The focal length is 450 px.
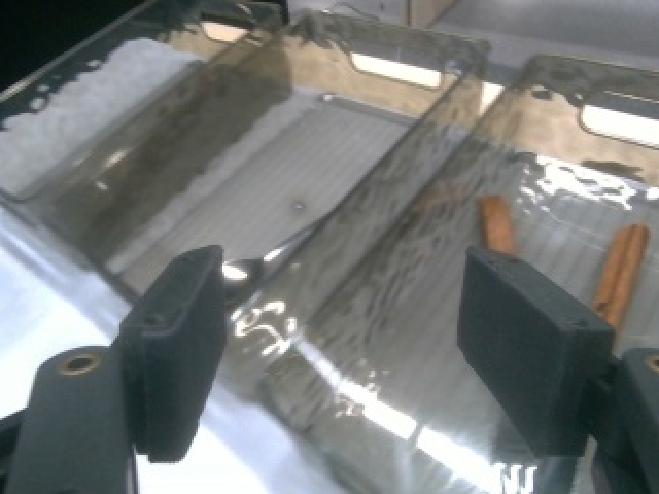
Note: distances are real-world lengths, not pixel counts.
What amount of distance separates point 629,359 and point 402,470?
17.0 cm

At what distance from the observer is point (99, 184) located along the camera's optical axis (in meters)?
0.290

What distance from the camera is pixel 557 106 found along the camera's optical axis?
0.293 metres

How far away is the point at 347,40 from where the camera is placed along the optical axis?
36.1 cm

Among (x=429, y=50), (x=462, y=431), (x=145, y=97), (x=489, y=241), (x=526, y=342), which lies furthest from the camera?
(x=145, y=97)

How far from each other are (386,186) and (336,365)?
0.324 ft

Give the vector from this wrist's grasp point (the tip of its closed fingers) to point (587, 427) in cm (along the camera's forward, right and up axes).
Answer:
(-4.0, 3.9, -2.2)

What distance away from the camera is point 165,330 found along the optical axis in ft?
0.212

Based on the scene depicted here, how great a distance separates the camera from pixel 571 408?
0.073 metres

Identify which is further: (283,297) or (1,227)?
(1,227)

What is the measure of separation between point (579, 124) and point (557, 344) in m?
0.272

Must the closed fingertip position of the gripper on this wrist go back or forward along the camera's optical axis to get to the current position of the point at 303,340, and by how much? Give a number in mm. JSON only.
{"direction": "forward", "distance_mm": 69}

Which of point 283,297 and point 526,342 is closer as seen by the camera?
point 526,342

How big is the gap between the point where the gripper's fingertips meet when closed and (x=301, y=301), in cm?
11.7

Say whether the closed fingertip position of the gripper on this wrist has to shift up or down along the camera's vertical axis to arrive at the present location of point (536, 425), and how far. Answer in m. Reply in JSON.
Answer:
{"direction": "down", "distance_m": 0.023}

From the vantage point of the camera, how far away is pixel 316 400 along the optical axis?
0.697 ft

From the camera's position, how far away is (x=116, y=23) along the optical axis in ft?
1.346

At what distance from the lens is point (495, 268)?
0.293 ft

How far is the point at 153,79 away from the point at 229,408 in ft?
1.220

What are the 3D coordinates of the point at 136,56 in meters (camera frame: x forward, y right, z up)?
(0.439, -0.195, 0.193)

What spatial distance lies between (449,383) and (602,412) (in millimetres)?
172

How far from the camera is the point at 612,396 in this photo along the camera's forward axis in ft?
0.221

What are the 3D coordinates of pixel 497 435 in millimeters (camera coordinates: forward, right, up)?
(216, 79, -89)

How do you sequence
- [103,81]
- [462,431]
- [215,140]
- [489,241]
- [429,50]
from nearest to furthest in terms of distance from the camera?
[462,431], [489,241], [429,50], [215,140], [103,81]

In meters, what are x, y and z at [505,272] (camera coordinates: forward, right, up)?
(0.087, 0.033, -0.005)

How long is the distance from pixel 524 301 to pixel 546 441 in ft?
0.075

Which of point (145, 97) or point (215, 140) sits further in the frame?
point (145, 97)
